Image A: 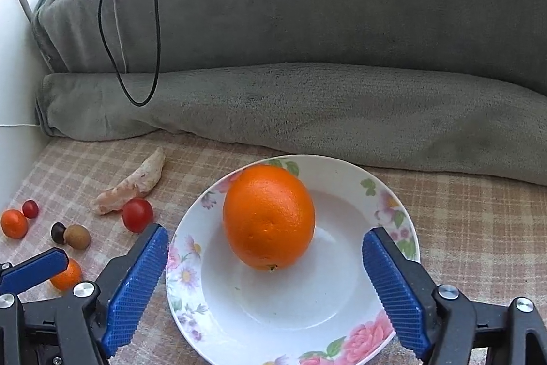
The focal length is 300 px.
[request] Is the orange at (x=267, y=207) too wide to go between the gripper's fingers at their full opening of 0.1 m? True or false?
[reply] False
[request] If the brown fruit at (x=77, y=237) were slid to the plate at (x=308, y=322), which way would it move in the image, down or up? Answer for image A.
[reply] down
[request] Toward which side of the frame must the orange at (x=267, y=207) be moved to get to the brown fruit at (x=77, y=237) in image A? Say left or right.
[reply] left
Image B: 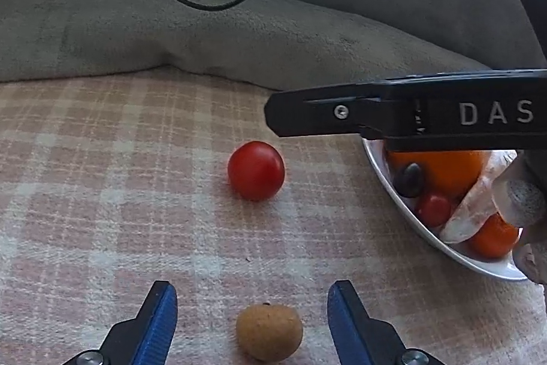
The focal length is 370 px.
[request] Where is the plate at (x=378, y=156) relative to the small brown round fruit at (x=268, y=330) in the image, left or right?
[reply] right
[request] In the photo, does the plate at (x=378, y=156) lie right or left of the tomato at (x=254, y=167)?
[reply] right
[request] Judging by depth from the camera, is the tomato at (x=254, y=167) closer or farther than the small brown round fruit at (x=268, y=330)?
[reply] farther
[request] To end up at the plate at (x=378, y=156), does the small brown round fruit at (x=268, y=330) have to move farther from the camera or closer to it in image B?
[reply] farther
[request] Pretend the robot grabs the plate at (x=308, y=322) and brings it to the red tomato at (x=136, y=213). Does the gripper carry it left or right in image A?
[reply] left
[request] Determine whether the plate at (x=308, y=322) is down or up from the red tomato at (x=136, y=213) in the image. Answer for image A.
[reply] down
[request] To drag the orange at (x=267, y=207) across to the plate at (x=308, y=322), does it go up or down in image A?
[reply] down
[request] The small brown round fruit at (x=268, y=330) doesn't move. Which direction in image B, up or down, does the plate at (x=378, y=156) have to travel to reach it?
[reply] down
